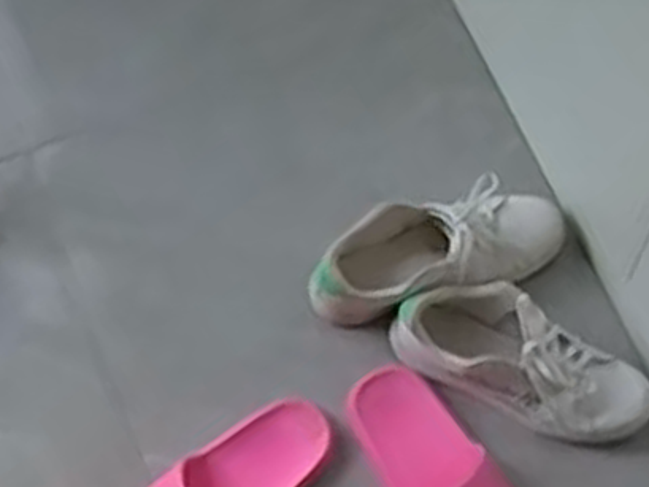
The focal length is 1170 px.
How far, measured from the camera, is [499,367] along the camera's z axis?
104.9cm

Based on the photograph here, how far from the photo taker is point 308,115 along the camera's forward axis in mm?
1265

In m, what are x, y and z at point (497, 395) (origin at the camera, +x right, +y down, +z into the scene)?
(0.160, 0.141, 1.068)

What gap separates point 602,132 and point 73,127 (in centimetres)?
55.6

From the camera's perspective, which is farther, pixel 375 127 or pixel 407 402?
pixel 375 127

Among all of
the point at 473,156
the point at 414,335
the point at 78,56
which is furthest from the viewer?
the point at 78,56

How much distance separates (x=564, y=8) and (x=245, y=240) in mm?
402

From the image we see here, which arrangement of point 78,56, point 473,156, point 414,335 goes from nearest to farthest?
point 414,335 < point 473,156 < point 78,56

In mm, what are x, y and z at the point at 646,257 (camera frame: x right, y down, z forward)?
(308, 13, 1102)

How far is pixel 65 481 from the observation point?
108.9cm

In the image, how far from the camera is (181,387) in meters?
1.123

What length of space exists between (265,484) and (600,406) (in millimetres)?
313

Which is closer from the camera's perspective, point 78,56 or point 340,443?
point 340,443

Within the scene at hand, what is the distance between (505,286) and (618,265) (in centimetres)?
12.0

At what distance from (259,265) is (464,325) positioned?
21.8 centimetres

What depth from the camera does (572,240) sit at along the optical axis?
1142 mm

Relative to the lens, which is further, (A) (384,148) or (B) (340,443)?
(A) (384,148)

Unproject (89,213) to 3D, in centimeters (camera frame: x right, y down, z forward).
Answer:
(-24.3, -3.0, 123.3)

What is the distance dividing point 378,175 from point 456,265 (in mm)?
184

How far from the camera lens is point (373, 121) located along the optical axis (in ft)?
4.082

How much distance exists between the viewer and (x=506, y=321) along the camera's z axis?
110.9cm

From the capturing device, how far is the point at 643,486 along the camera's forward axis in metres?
1.055

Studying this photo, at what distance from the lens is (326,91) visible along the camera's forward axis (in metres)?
1.267
